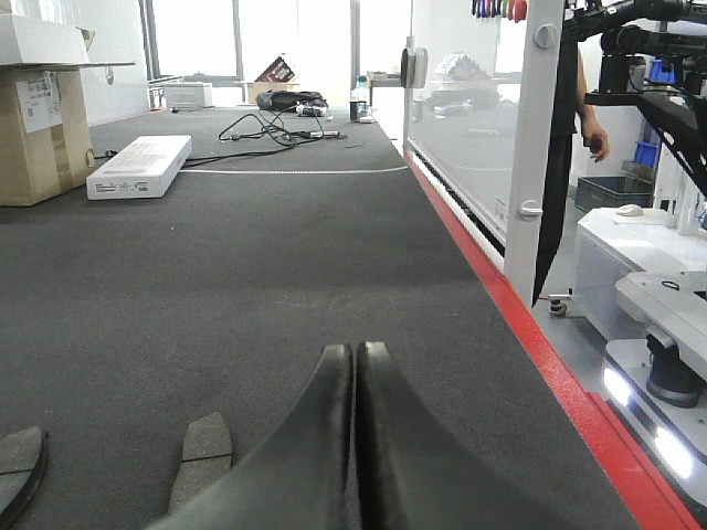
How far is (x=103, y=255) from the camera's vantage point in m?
0.770

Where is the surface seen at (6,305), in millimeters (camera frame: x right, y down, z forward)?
(-387, 65, 611)

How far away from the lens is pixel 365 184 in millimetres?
1193

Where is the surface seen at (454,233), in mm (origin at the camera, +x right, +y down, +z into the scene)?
(157, -21, 858)

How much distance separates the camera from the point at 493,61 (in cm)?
78.1

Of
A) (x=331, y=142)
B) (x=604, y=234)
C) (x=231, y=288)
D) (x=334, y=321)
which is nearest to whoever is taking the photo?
(x=334, y=321)

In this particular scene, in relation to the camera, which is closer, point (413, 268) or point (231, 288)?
point (231, 288)

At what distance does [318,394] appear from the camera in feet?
0.317

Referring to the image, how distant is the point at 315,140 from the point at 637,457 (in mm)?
1595

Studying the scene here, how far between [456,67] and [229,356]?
0.744 m

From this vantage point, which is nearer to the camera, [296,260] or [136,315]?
[136,315]

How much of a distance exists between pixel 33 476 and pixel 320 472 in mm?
362

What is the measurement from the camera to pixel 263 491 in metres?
0.068

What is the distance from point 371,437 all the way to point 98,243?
82.5 cm

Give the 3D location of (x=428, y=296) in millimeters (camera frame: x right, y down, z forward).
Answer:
(85, 57, 631)

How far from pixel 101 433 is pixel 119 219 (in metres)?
0.617

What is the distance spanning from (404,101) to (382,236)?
0.942m

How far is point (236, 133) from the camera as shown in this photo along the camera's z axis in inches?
81.81

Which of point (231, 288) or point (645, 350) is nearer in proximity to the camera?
point (231, 288)

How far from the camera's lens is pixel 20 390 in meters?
0.455

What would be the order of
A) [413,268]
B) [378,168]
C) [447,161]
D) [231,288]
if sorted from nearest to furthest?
[231,288], [413,268], [447,161], [378,168]

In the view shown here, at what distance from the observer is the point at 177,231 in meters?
0.878

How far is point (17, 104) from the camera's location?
961 mm
